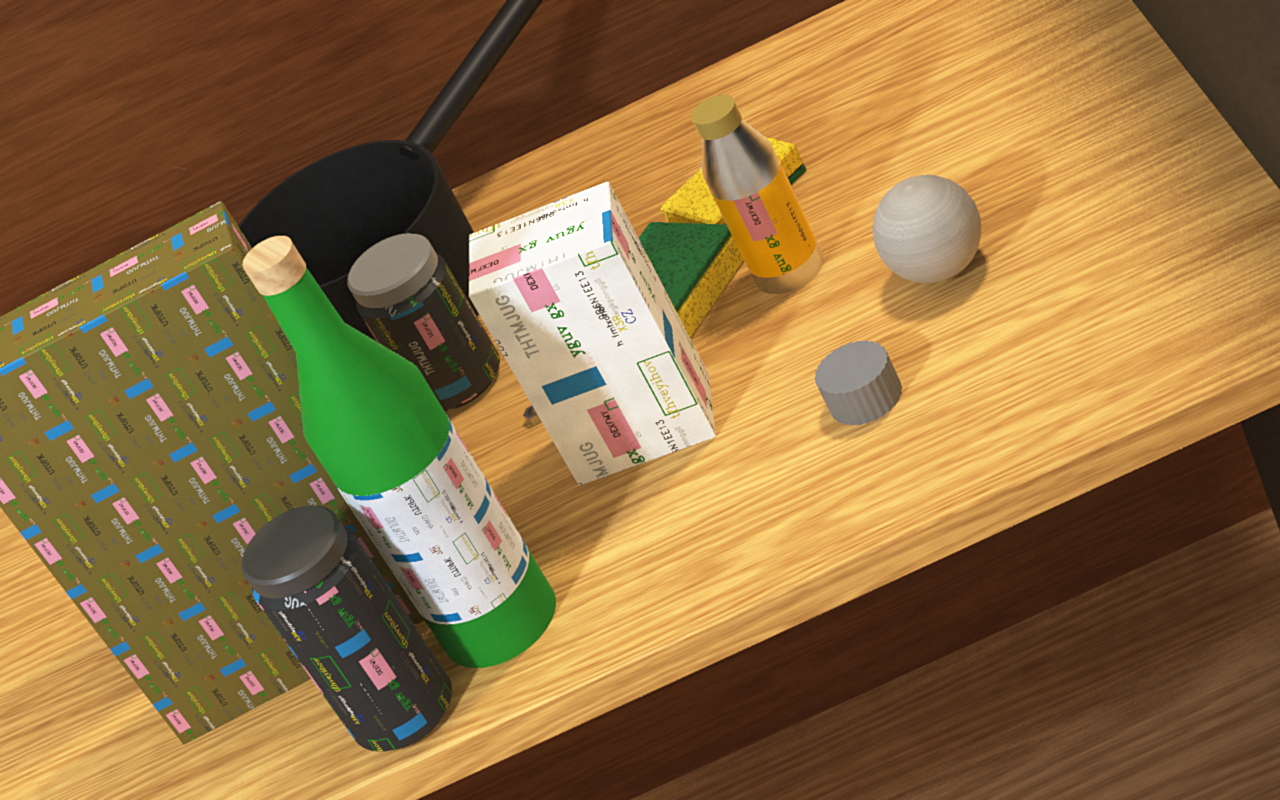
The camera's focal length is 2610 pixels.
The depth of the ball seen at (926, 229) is 163 centimeters.
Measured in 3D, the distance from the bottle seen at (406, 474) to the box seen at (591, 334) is 17 centimeters.
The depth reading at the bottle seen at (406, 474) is 148 centimeters.
